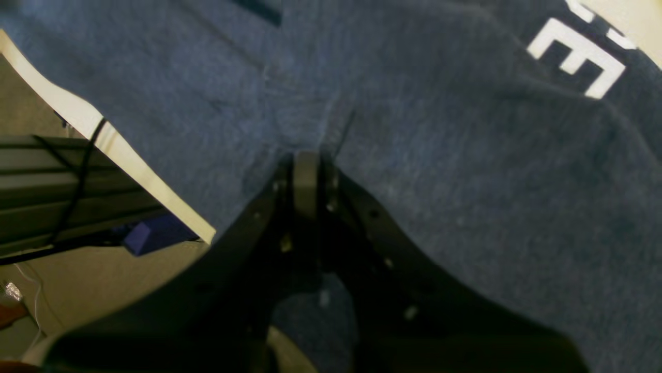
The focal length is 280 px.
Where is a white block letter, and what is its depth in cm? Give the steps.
Pixel: (579, 56)
Edge pixels: (566, 72), (589, 40)
Size in the image = √((589 - 566)² + (72 - 40)²) = 39 px
Physical size ≈ 1.5 cm
Depth = focal length × physical size / size in the image = 280 × 1.5 / 39 = 10.8 cm
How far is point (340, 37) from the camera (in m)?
0.132
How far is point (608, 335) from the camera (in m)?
0.112
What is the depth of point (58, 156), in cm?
16.4
